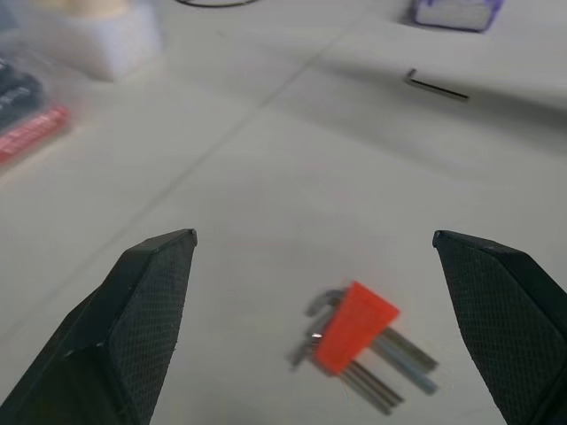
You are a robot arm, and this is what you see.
The camera is separated from the spot at 5,348 by 0.192 m.
The camera sees the spot at 151,356 at a depth of 0.070 m.
Between the spot at 7,85 and the spot at 546,365, the more distant from the lens is the spot at 7,85.
